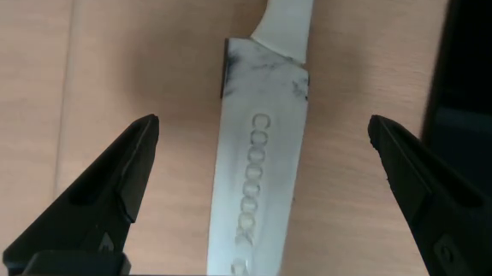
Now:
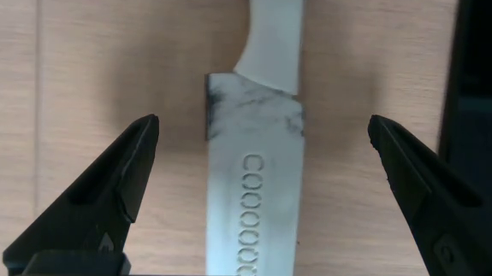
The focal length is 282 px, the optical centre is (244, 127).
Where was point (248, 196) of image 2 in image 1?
[254, 150]
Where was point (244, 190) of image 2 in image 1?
[251, 145]
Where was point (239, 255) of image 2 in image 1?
[241, 201]
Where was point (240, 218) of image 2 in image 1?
[246, 170]
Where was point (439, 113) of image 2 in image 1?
[425, 93]
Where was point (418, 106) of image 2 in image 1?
[408, 86]
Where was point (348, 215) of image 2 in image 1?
[340, 178]
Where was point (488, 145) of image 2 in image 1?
[465, 125]
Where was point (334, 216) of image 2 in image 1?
[327, 178]
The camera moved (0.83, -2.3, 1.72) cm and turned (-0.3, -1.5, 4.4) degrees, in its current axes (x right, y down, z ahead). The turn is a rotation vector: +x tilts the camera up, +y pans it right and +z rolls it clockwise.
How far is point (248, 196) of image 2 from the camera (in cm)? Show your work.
Match in image 1: (254, 150)
Lens distortion: small
Corrected for the turn = (254, 150) rotated by (0.3, 1.5, -4.4) degrees = (263, 147)
Shift in y = 147 − 196 = -49 px
Pixels from centre = 147 − 127 = 20 px
Depth = (focal length × move down − pixels from centre × move ahead) / shift = (282 × (-2.3) − 20 × 1.72) / (-49) = (-648.6 − 34.4) / (-49) = -683 / (-49) = 13.9 cm
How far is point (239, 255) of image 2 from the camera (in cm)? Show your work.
Match in image 1: (241, 201)
Lens distortion: small
Corrected for the turn = (241, 201) rotated by (0.3, 1.5, -4.4) degrees = (254, 199)
Shift in y = 199 − 255 = -56 px
Pixels from centre = 199 − 127 = 72 px
Depth = (focal length × move down − pixels from centre × move ahead) / shift = (282 × (-2.3) − 72 × 1.72) / (-56) = (-648.6 − 123.84) / (-56) = -772.44 / (-56) = 13.8 cm
